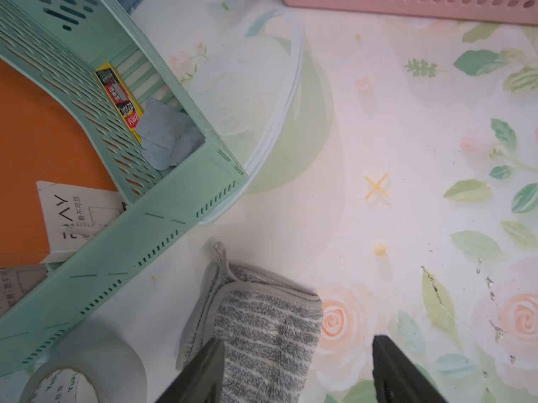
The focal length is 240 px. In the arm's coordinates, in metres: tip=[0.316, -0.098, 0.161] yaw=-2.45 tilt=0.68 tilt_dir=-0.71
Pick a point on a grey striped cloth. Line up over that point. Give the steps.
Grey striped cloth: pixel (267, 320)
Where the gripper would land: (321, 284)
Gap right in the picture ≈ -0.053 m
Gap up in the picture ≈ -0.033 m
Picture right, in the arm's axes = (cos(yaw), sin(yaw)) = (cos(-2.45), sin(-2.45)) = (-0.770, -0.638)
Picture up, in the arm's axes = (-sin(yaw), cos(yaw)) = (0.638, -0.770)
Move = gap right * picture right + gap up * picture up = -0.053 * (-0.770, -0.638) + (-0.033) * (0.638, -0.770) = (0.020, 0.059) m
Target = tip + move = (0.316, -0.098) + (0.020, 0.059) = (0.336, -0.039) m
Length of the move = sqrt(0.020^2 + 0.059^2) = 0.062 m
Lined up to begin with (within 0.02 m)? 0.062 >= 0.02, so no
